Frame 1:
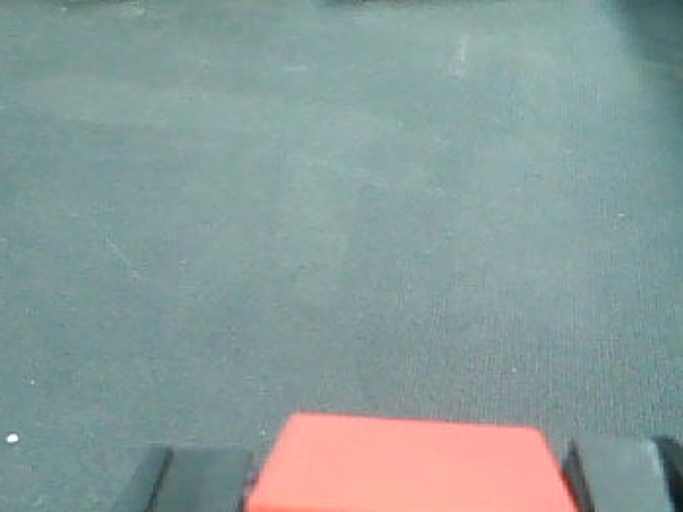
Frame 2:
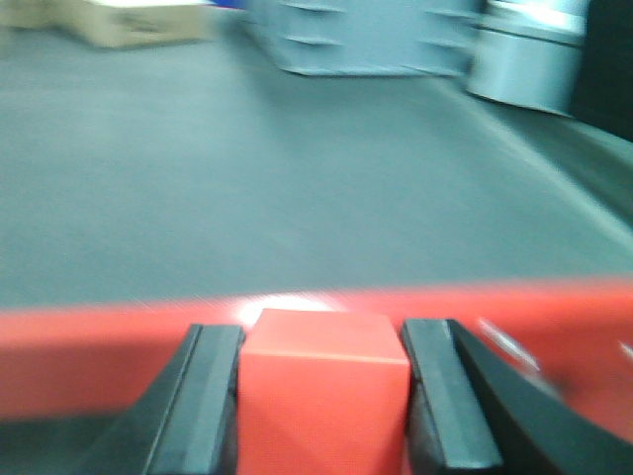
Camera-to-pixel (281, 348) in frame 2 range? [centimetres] 9
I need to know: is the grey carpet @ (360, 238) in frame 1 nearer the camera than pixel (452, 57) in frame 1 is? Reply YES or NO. YES.
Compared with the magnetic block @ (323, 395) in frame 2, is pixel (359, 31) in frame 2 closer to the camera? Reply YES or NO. NO.
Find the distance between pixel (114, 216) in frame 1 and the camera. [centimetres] 58
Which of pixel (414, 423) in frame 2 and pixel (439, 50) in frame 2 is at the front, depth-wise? pixel (414, 423) in frame 2
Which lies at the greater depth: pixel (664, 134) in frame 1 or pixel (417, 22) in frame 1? pixel (417, 22) in frame 1
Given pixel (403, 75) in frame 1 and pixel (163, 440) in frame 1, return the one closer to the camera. pixel (163, 440) in frame 1
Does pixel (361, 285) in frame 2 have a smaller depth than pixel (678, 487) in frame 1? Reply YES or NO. NO.
